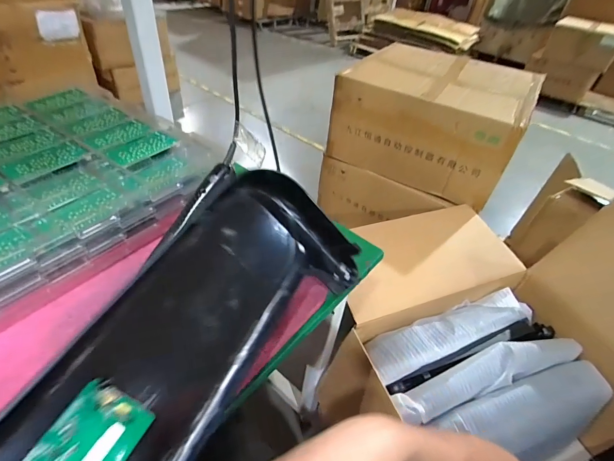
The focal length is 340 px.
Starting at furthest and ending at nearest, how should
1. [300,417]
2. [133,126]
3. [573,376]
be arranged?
[300,417]
[573,376]
[133,126]

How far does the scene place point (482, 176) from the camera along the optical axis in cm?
97.6

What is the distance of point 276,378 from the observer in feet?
3.59

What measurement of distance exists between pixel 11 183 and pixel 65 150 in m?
0.09

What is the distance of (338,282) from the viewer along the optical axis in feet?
1.49

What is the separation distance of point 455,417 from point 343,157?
32.62 inches

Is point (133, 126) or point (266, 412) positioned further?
point (266, 412)

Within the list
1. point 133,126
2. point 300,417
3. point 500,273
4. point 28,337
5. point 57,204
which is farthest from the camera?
point 300,417

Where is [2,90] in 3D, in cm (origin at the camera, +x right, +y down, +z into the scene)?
(-85.2, -39.1, 95.6)

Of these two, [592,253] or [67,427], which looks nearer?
[67,427]

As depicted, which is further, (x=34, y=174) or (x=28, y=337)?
(x=34, y=174)

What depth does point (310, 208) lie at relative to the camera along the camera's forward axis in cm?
43.1

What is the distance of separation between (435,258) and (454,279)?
0.234ft

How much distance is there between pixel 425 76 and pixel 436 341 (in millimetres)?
836

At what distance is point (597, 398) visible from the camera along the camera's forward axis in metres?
0.74

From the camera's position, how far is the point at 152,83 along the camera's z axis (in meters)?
0.70

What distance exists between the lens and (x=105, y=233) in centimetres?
44.2

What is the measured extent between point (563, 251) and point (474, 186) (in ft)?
1.16

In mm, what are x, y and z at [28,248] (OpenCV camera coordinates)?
(-325, 21, 400)

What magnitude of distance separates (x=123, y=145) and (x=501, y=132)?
88.3 cm

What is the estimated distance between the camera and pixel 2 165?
1.645 feet

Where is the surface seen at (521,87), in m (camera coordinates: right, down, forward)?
(0.700, -0.466, 1.116)

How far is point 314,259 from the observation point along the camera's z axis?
17.39 inches
